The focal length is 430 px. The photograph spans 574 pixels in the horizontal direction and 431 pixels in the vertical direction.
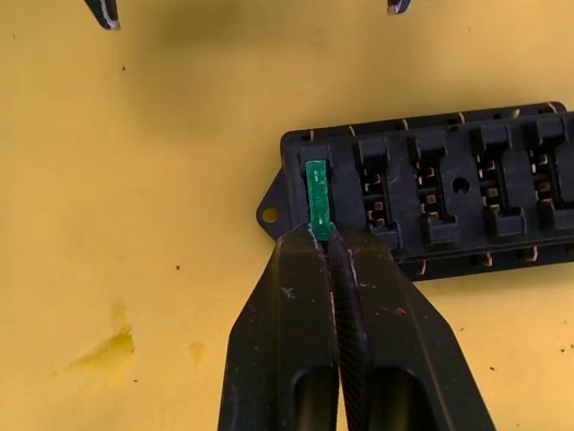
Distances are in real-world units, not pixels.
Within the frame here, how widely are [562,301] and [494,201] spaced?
0.04 metres

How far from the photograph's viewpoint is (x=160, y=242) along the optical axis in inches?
5.27

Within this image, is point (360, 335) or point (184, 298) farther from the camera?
point (184, 298)

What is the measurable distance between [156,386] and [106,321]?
1.01 inches

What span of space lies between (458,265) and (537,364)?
41mm

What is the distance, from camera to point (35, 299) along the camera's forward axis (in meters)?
0.13

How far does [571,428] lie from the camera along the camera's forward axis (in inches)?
5.10

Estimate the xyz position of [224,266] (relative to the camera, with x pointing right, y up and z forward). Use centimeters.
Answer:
(-1.9, -1.6, 13.3)

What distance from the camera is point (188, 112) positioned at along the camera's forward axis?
0.14m

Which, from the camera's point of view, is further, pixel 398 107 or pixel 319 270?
pixel 398 107

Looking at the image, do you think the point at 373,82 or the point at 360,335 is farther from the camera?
the point at 373,82

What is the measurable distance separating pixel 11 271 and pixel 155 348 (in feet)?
0.17

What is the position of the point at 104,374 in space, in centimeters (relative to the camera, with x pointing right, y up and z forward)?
(-5.6, -4.9, 13.1)

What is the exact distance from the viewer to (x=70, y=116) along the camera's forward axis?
13.6cm

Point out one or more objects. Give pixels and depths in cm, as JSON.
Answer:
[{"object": "green fuse", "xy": [316, 199], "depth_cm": 10.6}]

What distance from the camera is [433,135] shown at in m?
0.12

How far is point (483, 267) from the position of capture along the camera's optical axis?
124 millimetres

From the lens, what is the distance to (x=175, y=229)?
0.13 meters
